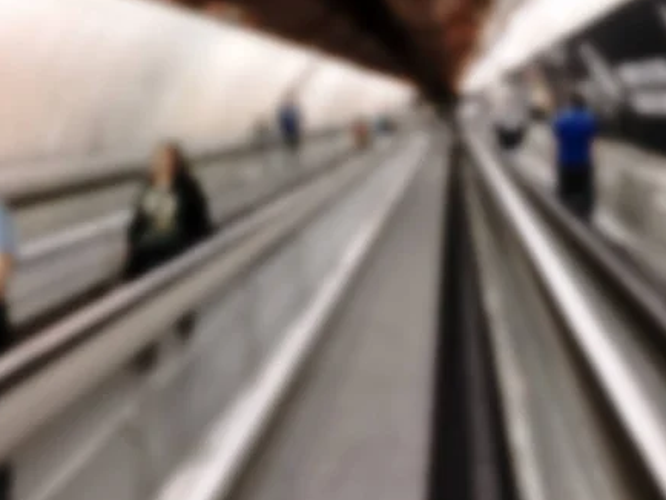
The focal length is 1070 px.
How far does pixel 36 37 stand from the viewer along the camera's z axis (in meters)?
7.59

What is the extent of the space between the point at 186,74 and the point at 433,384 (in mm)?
6640

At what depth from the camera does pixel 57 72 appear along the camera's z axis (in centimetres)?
825

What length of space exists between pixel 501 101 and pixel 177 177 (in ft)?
62.1

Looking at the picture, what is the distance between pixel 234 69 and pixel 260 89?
7.91 feet

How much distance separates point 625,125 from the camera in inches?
459

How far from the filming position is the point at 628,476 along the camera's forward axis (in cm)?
388

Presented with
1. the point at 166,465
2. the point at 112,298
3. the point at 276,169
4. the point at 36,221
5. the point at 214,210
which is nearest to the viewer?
the point at 112,298

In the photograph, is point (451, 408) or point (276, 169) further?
point (276, 169)

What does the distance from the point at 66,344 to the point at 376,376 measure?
347cm

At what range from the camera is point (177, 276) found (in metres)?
3.75

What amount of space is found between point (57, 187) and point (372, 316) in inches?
93.3

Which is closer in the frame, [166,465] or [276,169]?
[166,465]

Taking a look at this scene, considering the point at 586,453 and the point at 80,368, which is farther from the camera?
the point at 586,453

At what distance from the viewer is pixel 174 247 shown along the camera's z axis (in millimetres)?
5879

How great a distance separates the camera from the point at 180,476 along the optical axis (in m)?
3.89

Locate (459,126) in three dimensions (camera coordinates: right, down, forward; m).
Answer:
(6.11, -5.96, 51.17)

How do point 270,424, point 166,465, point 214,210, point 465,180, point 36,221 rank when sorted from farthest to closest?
point 465,180 → point 214,210 → point 36,221 → point 270,424 → point 166,465

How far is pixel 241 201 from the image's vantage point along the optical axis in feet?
40.8

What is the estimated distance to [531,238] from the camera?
7563 mm

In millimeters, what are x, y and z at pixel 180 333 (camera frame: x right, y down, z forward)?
(-767, 420, 5382)

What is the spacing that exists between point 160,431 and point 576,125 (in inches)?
325

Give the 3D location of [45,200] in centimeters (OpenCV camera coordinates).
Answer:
(-177, -31, 657)
